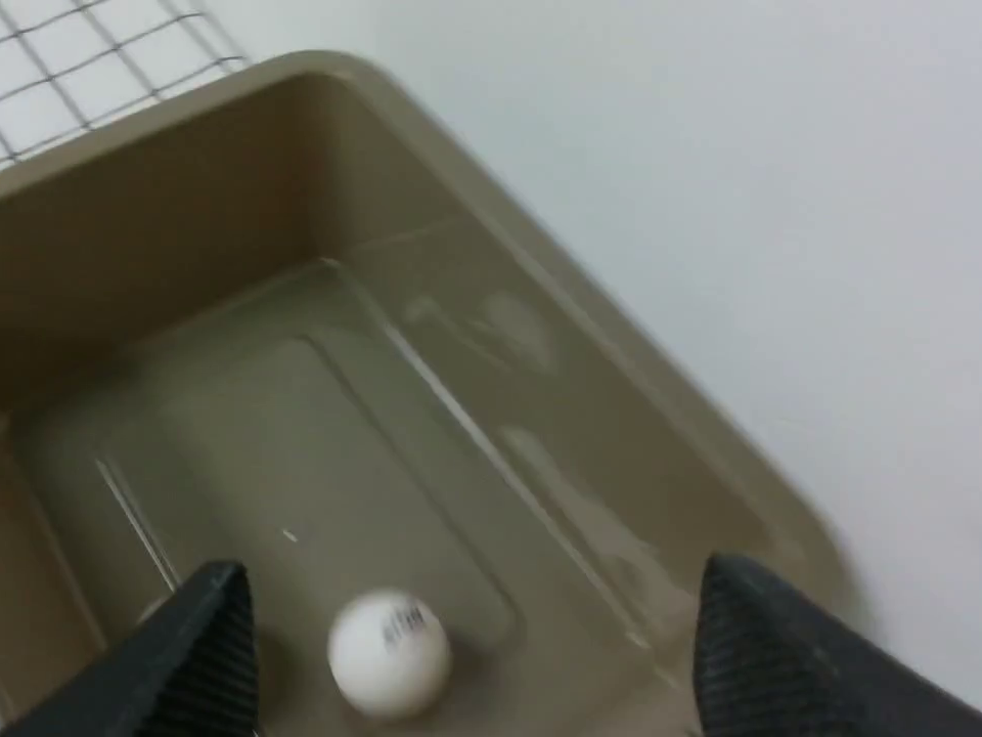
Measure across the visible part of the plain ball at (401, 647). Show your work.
Physical size ~ 3.9 cm
Edge pixels: (335, 681), (442, 628)
Size in pixels = sqrt((442 - 335)**2 + (681 - 628)**2) = 119 px
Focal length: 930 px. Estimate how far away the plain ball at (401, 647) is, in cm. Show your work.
Depth = focal length * physical size / size in pixels = 930 * 3.9 / 119 = 30.5 cm
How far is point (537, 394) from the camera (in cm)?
31.9
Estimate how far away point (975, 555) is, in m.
0.221
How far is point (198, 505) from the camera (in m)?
0.355
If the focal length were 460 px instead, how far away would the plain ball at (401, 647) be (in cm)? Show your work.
Depth = focal length * physical size / size in pixels = 460 * 3.9 / 119 = 15.1 cm
